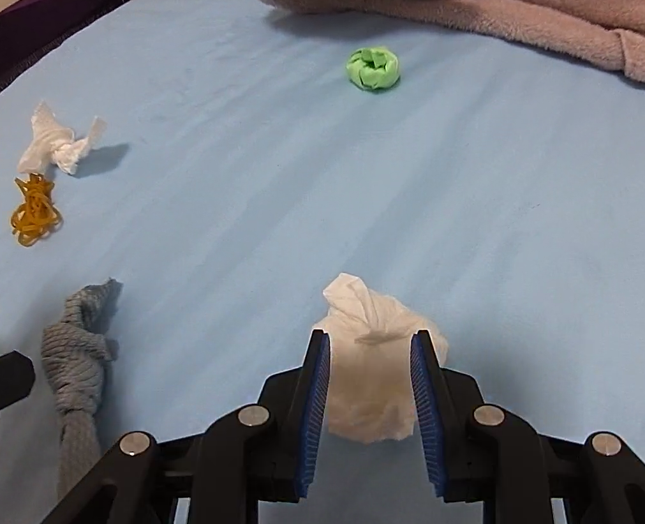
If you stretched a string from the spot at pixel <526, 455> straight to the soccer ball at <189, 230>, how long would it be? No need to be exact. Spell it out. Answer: soccer ball not visible
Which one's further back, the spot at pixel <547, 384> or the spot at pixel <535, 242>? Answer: the spot at pixel <535, 242>
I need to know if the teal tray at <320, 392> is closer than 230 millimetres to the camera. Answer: no teal tray in view
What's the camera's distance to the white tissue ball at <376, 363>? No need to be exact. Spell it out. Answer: one hundred forty millimetres
